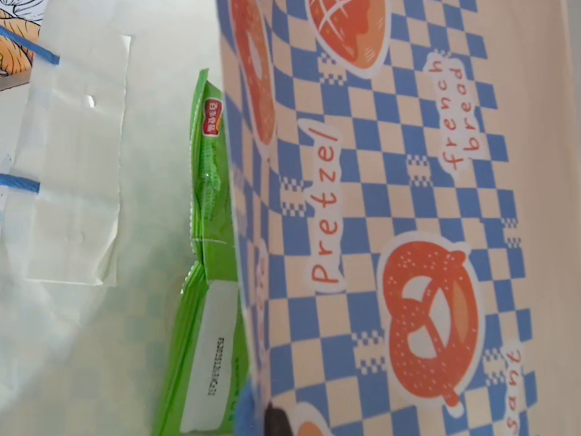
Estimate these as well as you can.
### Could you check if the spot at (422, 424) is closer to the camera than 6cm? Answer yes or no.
No.

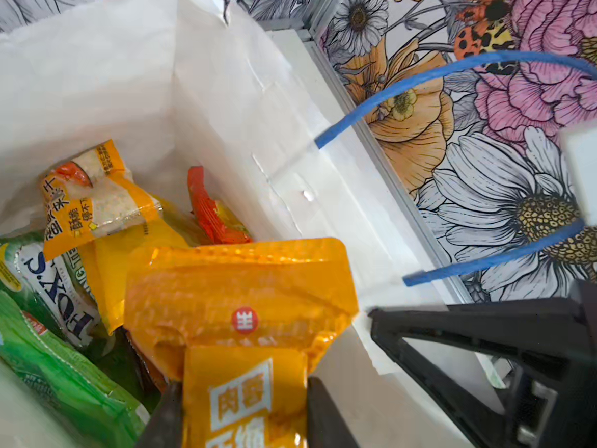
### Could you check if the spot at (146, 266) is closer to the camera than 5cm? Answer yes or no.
No.

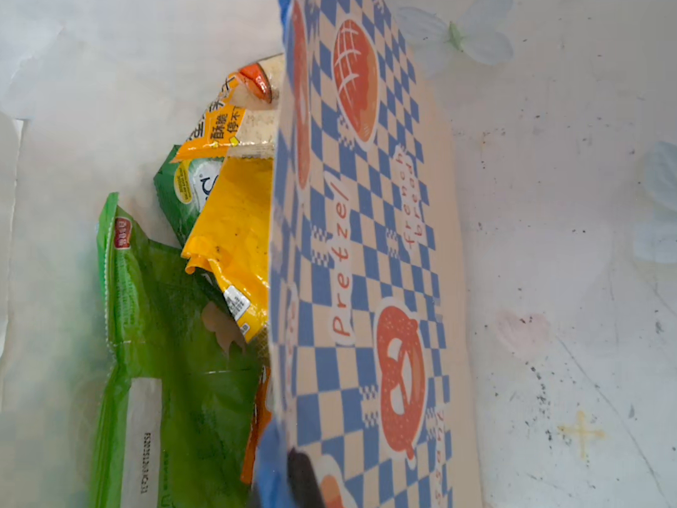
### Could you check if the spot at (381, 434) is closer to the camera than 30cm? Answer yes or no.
Yes.

